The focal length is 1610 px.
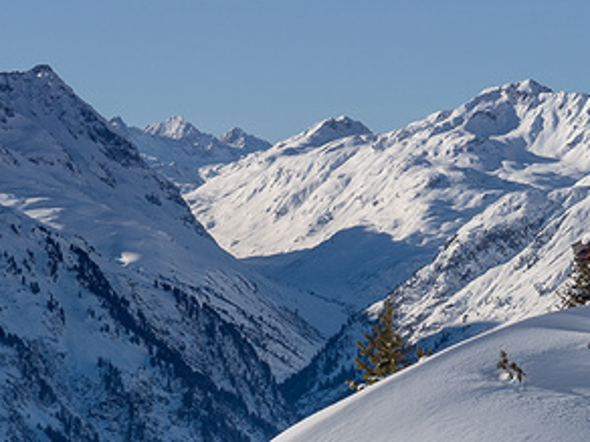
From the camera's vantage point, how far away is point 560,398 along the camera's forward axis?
33369mm

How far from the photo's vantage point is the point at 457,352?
121 feet

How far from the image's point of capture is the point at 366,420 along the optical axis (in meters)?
34.2

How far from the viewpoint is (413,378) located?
35.8m

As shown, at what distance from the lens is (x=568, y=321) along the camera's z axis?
37.9 meters

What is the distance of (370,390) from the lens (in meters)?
36.3

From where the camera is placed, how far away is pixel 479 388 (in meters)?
34.3
